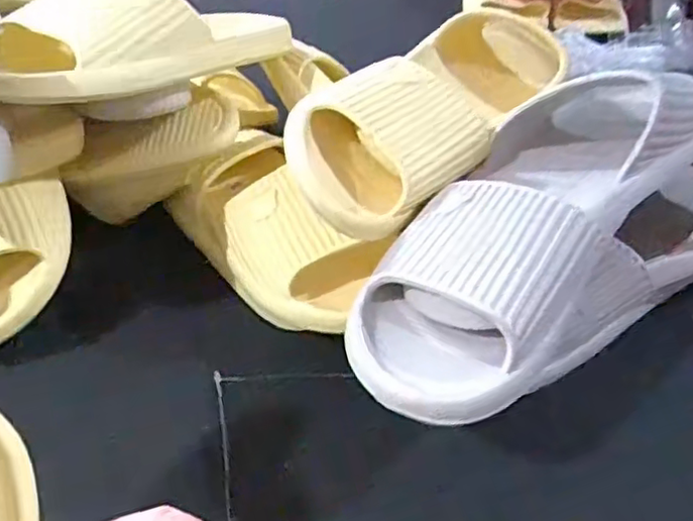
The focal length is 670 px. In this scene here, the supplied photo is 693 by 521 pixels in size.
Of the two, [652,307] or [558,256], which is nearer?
[558,256]

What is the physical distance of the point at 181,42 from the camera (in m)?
0.435

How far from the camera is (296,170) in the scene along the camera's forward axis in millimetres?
399

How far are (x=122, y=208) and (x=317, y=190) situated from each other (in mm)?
198

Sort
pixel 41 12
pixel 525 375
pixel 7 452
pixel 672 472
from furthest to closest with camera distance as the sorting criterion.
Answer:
pixel 672 472 → pixel 41 12 → pixel 525 375 → pixel 7 452

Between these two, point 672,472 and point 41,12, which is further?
point 672,472

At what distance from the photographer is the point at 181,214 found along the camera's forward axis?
0.531 meters

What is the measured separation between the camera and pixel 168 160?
511 mm

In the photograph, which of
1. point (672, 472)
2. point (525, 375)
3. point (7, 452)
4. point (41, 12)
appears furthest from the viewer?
point (672, 472)

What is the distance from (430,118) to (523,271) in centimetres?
13.2

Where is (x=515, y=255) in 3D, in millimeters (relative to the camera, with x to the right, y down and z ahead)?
(89, -2, 352)

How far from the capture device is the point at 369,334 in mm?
365

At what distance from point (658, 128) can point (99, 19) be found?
35.0 cm

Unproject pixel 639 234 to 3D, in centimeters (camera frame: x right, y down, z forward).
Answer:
(29.2, -2.6, 67.7)

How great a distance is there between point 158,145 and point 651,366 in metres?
0.403

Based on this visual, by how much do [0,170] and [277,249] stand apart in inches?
6.79

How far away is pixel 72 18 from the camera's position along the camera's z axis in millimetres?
423

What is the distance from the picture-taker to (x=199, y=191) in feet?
1.691

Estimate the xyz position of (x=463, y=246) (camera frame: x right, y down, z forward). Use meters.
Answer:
(0.064, -0.007, 0.367)

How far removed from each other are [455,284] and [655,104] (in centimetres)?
16.6

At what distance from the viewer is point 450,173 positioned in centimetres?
42.6

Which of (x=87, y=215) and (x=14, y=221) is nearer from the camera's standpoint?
(x=14, y=221)

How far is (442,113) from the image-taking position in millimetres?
431
